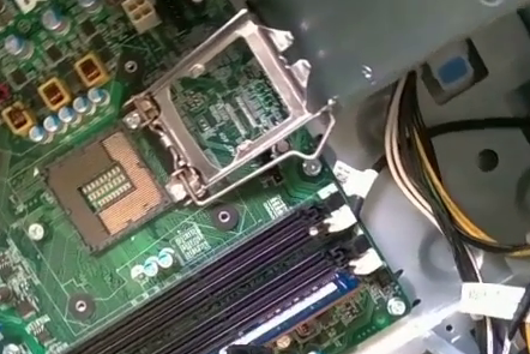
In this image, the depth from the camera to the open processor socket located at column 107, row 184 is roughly 20.3 centimetres.
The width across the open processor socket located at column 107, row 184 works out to 4.0 centimetres.
